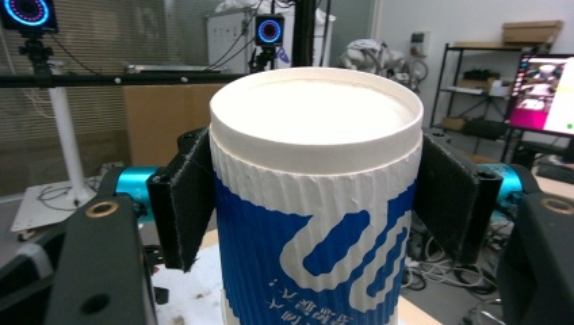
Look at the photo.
Query: Distance of the spot at pixel (440, 274) from the lens?
A) 35 cm
B) 75 cm
C) 164 cm
D) 356 cm
Result: C) 164 cm
Query: closer to camera: the spot at pixel (144, 22) or the spot at pixel (291, 266)?
A) the spot at pixel (144, 22)
B) the spot at pixel (291, 266)
Result: B) the spot at pixel (291, 266)
Query: Can you tell how far the spot at pixel (553, 100) is from the camera?
A) 70 cm
B) 273 cm
C) 540 cm
D) 138 cm
Result: D) 138 cm
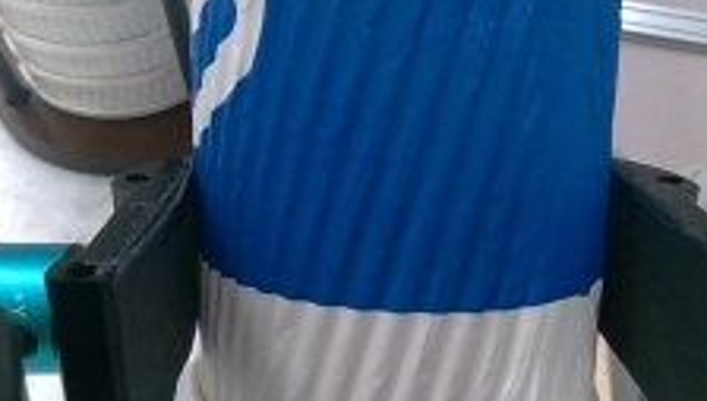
Query: Distance of the spot at pixel (560, 99) from the lens?
A) 12 cm
B) 7 cm
Result: B) 7 cm
Query: closer to camera: the blue-and-white ribbed paper cup at (399, 137) or the spot at pixel (89, 178)?
A) the blue-and-white ribbed paper cup at (399, 137)
B) the spot at pixel (89, 178)
Result: A) the blue-and-white ribbed paper cup at (399, 137)
Query: Can you tell how far the spot at pixel (699, 285) is from the camera?
A) 14 cm
B) 3 cm
C) 7 cm
Result: C) 7 cm
